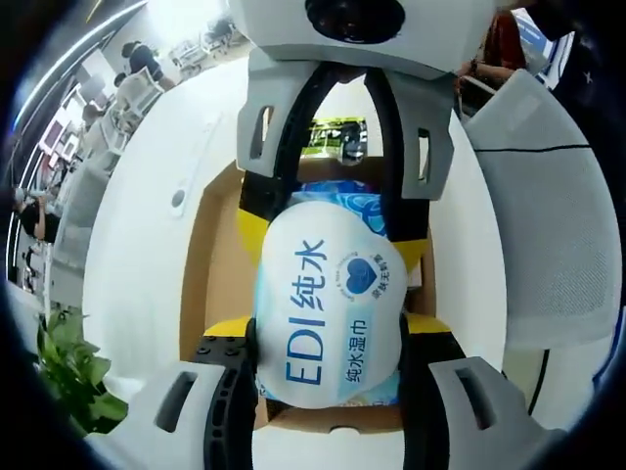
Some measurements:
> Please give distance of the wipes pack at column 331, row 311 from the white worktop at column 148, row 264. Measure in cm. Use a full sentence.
Going straight from the wipes pack at column 331, row 311 to the white worktop at column 148, row 264 covers 43.1 cm.
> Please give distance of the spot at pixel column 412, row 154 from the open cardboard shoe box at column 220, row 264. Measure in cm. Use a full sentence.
Going straight from the spot at pixel column 412, row 154 to the open cardboard shoe box at column 220, row 264 covers 28.1 cm.
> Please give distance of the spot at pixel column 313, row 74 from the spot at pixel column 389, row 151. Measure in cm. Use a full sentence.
Going straight from the spot at pixel column 313, row 74 to the spot at pixel column 389, row 151 covers 4.9 cm.
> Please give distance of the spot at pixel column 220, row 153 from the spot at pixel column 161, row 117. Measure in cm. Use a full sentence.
Going straight from the spot at pixel column 220, row 153 to the spot at pixel column 161, row 117 covers 52.7 cm.
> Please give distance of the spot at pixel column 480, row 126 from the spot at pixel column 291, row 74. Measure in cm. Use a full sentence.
Going straight from the spot at pixel column 480, row 126 to the spot at pixel column 291, row 74 covers 40.9 cm.
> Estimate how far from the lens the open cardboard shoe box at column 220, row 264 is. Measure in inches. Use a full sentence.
From the viewpoint of this photo, the open cardboard shoe box at column 220, row 264 is 10.7 in away.
